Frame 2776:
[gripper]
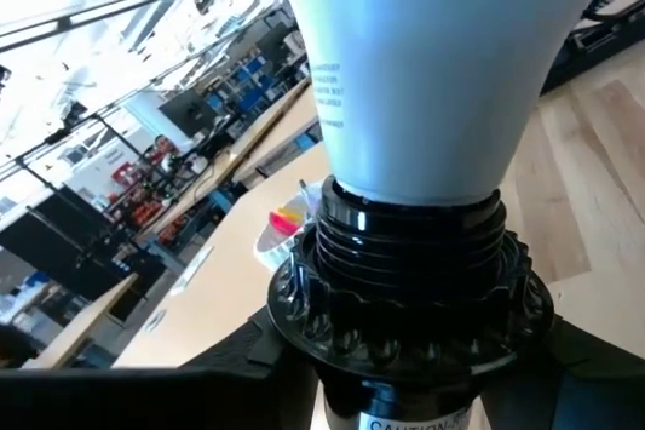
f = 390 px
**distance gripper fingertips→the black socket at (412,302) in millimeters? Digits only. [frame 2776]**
43

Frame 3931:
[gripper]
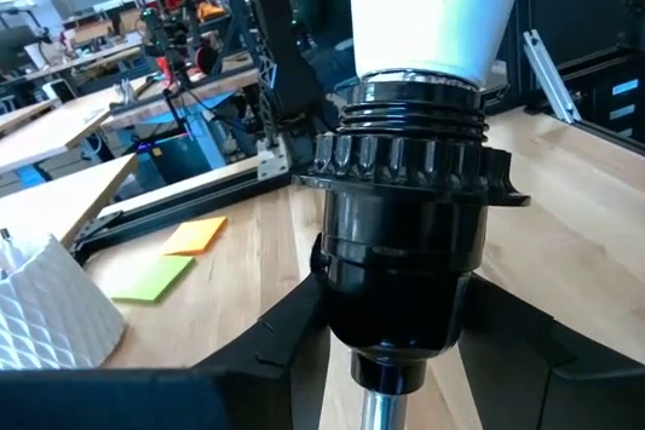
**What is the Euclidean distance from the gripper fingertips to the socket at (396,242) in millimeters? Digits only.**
32

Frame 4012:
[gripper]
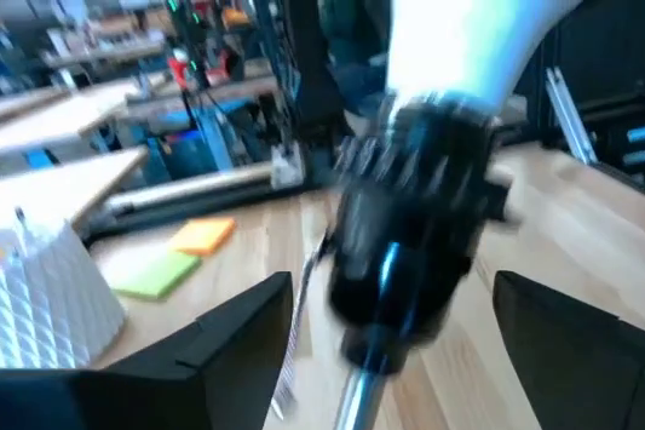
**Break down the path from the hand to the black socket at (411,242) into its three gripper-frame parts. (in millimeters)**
right: 3, then up: 14, then forward: 0

